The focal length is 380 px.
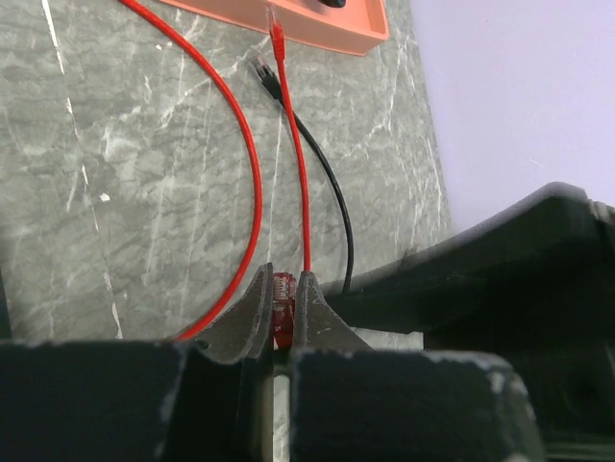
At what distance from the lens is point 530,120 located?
0.616m

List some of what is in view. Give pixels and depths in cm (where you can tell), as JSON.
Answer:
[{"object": "red plug", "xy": [282, 306], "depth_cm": 10.6}, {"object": "red cable", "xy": [304, 192]}]

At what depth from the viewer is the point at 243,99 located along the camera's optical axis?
1.071 ft

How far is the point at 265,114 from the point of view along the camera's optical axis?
1.134ft

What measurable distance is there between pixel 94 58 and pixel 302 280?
21.1cm

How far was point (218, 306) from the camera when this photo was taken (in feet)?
0.908

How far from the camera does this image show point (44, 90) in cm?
21.1

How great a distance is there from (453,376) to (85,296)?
23.1cm

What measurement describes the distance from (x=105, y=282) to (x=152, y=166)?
0.082 metres

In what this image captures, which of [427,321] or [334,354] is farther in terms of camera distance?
[427,321]

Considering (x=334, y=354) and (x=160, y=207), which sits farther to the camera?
(x=160, y=207)

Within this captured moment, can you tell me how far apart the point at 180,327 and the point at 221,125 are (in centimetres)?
16.1

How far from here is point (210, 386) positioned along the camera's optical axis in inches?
1.70

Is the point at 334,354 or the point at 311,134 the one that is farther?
the point at 311,134

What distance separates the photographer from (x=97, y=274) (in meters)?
0.220

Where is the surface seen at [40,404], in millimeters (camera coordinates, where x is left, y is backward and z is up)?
(22, -31, -14)

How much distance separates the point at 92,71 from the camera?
0.233 meters

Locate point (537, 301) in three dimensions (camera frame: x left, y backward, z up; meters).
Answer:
(-0.075, -0.121, -0.022)
